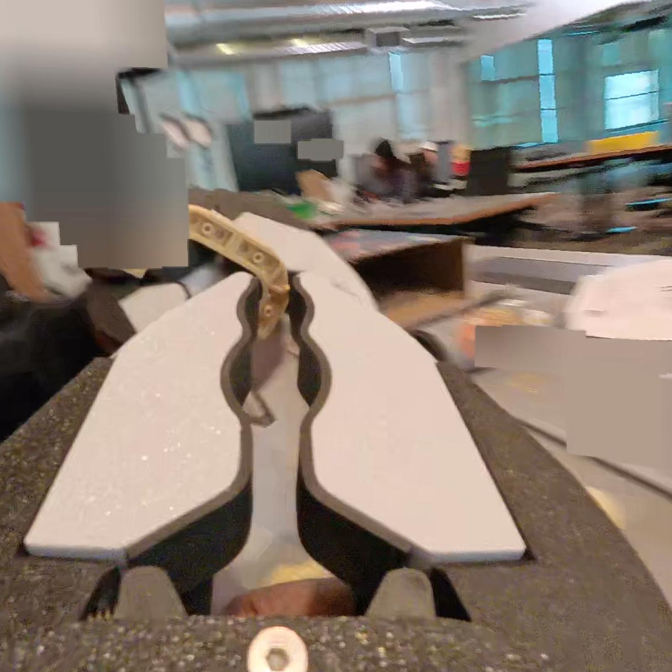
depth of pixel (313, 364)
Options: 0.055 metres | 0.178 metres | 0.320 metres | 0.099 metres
0.099 metres
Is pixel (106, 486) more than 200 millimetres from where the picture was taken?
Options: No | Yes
No
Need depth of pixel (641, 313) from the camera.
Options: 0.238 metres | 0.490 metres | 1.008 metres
0.490 metres
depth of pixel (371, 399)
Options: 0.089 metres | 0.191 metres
0.089 metres
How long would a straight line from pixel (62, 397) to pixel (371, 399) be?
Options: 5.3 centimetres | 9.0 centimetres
5.3 centimetres
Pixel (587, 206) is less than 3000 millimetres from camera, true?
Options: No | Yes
No
